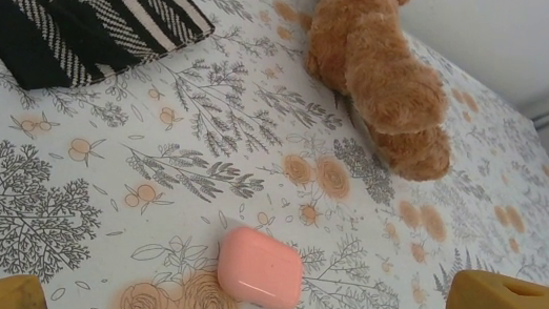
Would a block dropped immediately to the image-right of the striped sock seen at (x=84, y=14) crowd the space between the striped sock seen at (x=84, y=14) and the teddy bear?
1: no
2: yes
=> 2
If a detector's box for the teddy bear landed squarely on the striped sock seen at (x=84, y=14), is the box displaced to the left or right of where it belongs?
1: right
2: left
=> 2
